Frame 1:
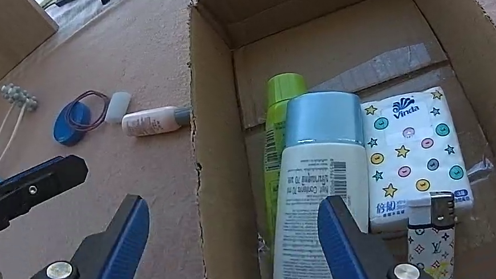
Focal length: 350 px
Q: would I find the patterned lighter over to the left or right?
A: right
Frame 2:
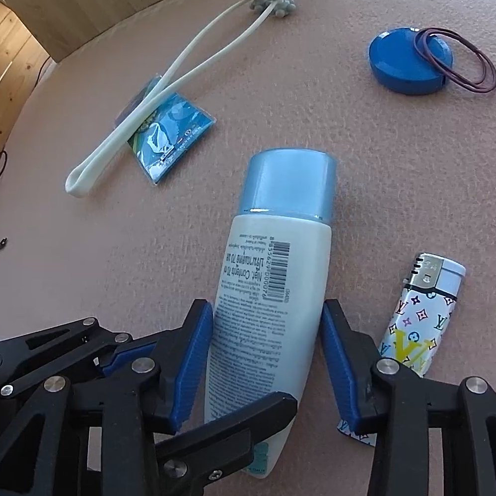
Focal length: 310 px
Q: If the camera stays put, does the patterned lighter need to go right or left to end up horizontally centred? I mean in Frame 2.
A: left
